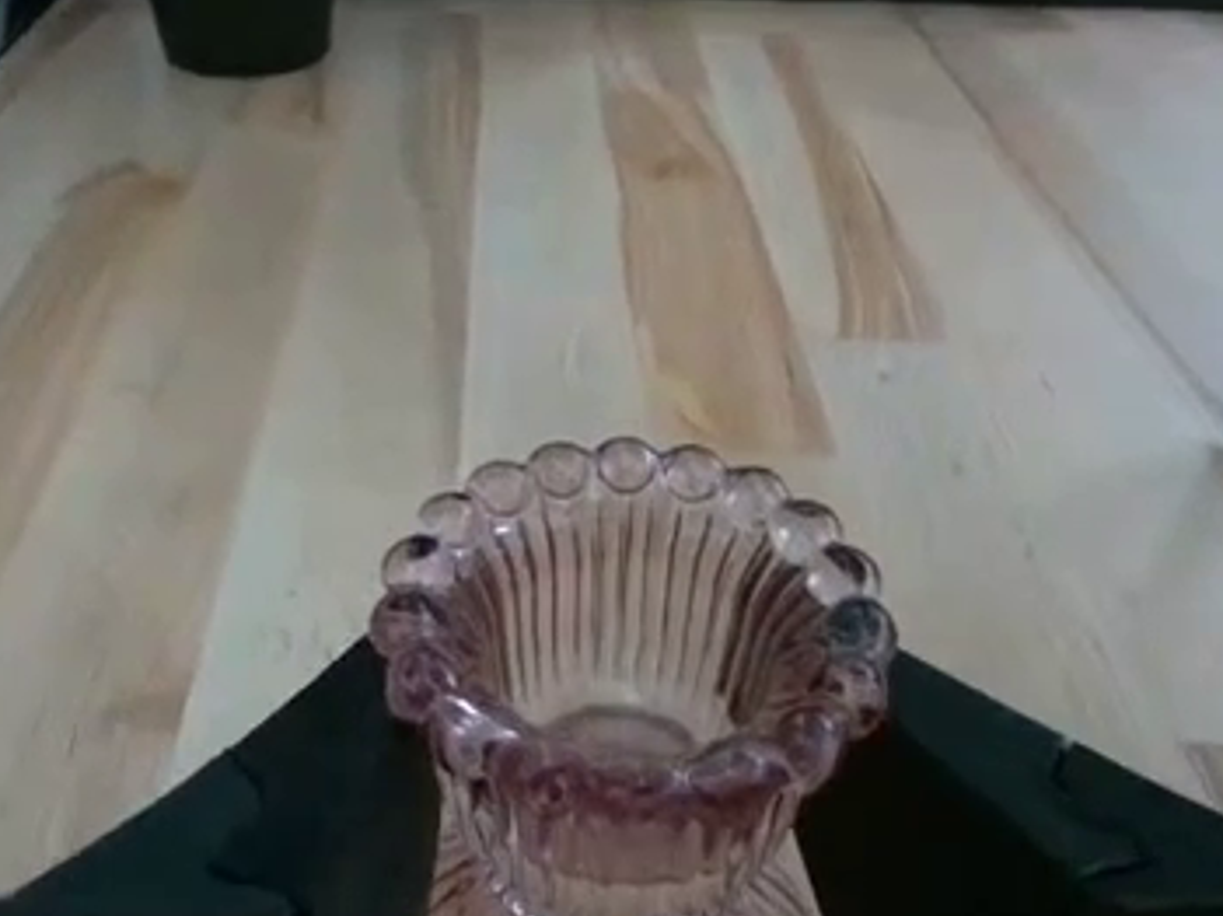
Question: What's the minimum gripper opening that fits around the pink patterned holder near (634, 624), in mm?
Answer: Looks like 38 mm.

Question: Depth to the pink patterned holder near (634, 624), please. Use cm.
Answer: The depth is 10.7 cm.

